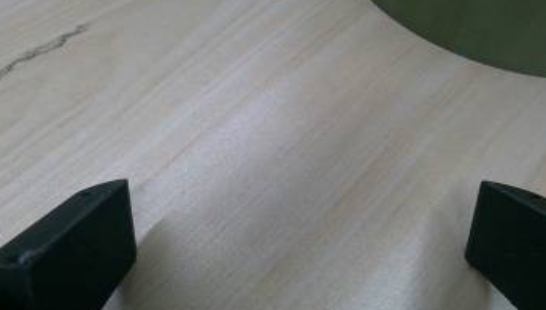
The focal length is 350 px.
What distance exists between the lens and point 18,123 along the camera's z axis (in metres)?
0.117

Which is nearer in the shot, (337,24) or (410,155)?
(410,155)

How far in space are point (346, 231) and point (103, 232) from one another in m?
0.064

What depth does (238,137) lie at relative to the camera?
11.4 centimetres

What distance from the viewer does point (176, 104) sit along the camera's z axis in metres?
0.121

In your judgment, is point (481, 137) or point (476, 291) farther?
point (481, 137)

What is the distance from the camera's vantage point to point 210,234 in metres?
0.099

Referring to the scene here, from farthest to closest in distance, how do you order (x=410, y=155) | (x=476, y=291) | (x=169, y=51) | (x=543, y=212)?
(x=169, y=51)
(x=410, y=155)
(x=476, y=291)
(x=543, y=212)

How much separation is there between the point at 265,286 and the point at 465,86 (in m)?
0.100

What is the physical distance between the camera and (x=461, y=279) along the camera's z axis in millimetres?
93

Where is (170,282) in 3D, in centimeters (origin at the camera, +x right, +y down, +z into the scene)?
(-2.8, 3.5, 9.2)

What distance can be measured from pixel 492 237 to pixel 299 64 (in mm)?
84

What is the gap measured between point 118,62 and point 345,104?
8.6cm

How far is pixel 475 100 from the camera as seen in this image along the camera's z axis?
0.403 feet

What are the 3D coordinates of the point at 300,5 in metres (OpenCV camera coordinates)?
(0.011, -0.062, 0.146)

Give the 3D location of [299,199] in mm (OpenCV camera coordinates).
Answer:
(8, 14, 104)

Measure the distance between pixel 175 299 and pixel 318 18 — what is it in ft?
0.381

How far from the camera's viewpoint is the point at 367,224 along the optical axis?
3.96 inches

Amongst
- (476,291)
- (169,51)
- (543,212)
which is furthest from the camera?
(169,51)

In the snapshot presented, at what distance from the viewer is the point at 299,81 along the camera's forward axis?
0.413 feet

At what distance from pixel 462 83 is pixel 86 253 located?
13.0cm

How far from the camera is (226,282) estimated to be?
0.092 meters

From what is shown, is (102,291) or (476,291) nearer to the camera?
(102,291)
